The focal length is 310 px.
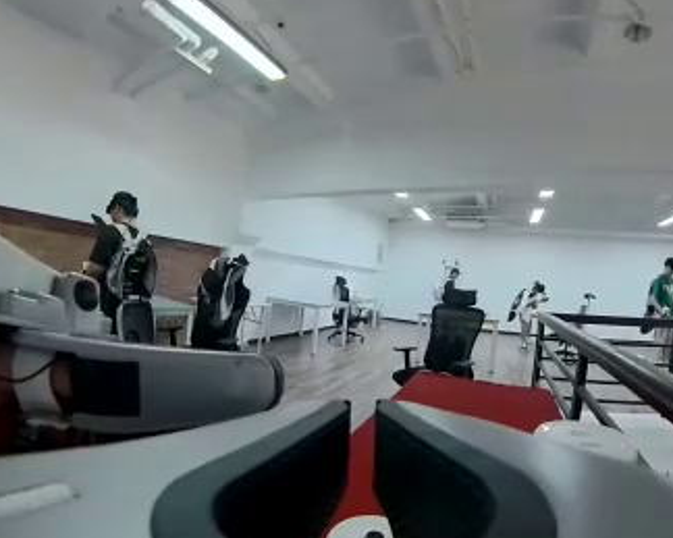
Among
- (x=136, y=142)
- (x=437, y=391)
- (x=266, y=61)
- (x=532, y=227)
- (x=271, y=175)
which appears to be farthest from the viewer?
(x=532, y=227)

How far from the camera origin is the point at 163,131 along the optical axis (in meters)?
2.890

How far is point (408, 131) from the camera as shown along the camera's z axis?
2.838 m

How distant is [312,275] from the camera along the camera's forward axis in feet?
17.321

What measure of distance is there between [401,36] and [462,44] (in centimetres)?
79.0

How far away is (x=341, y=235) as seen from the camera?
5.597 metres

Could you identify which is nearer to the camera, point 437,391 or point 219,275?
point 437,391

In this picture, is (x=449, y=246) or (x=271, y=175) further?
(x=449, y=246)

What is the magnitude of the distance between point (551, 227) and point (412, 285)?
9.042ft

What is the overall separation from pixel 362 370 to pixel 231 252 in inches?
86.06

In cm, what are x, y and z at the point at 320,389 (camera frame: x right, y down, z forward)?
(-16.0, 118.1, 297.7)

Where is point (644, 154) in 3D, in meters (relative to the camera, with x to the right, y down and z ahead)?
(2.548, -0.923, 1.802)

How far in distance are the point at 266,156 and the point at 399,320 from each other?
12.699 ft

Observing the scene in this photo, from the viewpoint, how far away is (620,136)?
190.5 centimetres

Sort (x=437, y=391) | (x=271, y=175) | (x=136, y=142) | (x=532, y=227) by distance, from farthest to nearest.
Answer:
(x=532, y=227) → (x=271, y=175) → (x=136, y=142) → (x=437, y=391)

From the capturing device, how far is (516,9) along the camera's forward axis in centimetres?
183.4

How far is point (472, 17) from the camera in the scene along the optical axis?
2.003 meters

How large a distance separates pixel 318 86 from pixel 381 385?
321.6cm

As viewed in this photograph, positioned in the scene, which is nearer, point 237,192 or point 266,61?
point 266,61

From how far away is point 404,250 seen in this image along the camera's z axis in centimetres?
583.5

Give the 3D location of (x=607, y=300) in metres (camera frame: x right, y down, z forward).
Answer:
(4.751, 0.615, 4.394)

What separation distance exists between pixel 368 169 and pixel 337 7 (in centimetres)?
151.4

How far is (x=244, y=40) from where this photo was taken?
1873mm
